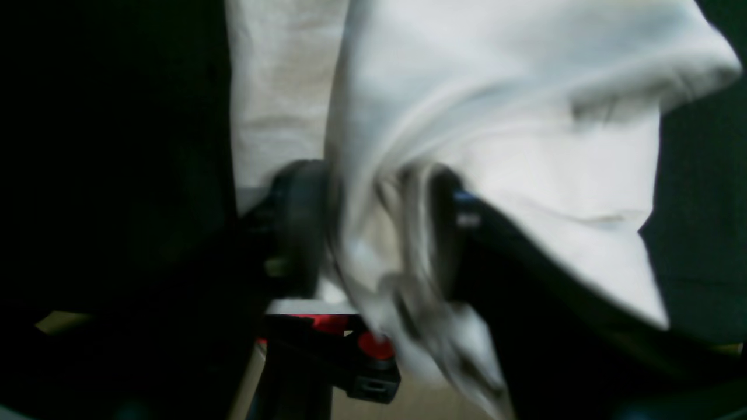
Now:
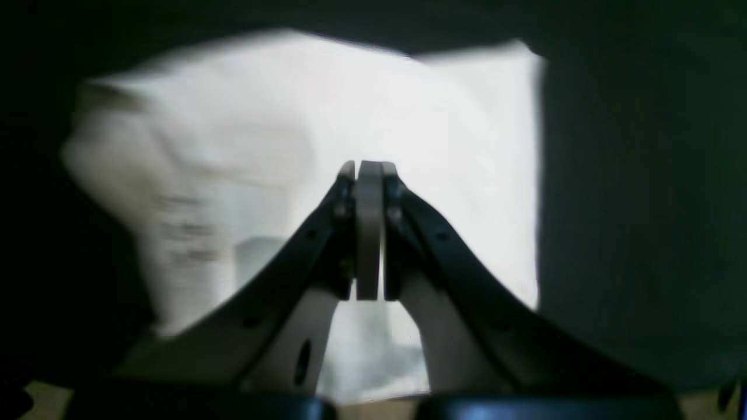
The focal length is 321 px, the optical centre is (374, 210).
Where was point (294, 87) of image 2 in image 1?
out of view
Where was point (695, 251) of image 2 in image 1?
out of view
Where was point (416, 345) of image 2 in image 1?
hidden
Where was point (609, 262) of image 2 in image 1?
[688, 195]
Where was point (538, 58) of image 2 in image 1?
out of view
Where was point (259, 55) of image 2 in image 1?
out of view
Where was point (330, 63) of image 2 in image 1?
out of view
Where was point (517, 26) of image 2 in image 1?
out of view
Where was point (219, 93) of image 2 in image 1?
out of view
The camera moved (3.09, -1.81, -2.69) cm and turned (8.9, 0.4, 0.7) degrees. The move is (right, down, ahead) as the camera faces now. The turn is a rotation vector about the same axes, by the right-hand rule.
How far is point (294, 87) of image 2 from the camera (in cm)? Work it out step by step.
Same point in image 1: out of view, so can't triangulate
Depth ≈ 19.2 cm
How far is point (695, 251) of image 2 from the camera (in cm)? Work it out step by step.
Same point in image 1: out of view, so can't triangulate
Depth ≈ 24.3 cm
